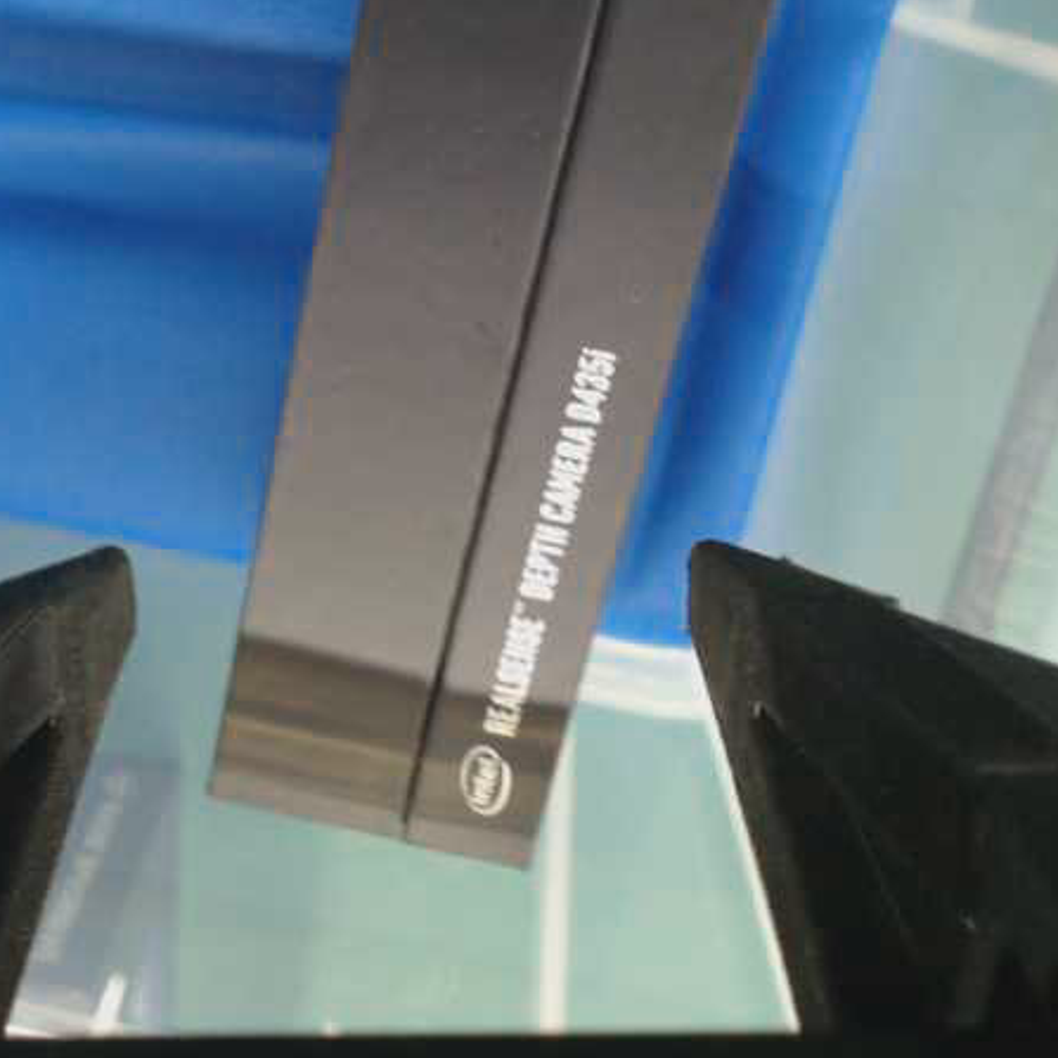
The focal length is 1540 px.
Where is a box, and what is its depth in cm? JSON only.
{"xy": [474, 370], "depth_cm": 21.3}
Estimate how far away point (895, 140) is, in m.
0.263
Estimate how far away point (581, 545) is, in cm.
22.1
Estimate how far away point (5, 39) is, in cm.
28.1
